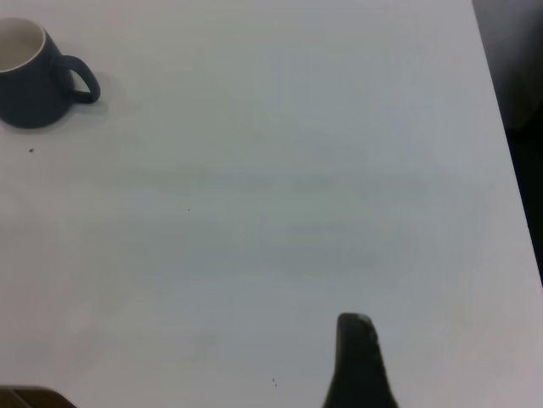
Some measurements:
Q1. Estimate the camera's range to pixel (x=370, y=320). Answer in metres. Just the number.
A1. 0.468

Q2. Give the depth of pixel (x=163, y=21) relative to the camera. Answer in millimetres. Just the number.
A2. 638

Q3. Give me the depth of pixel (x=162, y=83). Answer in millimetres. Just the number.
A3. 593

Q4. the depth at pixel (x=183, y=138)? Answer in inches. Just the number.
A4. 22.0

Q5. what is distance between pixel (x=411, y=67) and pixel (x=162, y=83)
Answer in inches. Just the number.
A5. 11.3

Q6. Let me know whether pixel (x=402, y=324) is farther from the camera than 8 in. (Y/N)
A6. Y

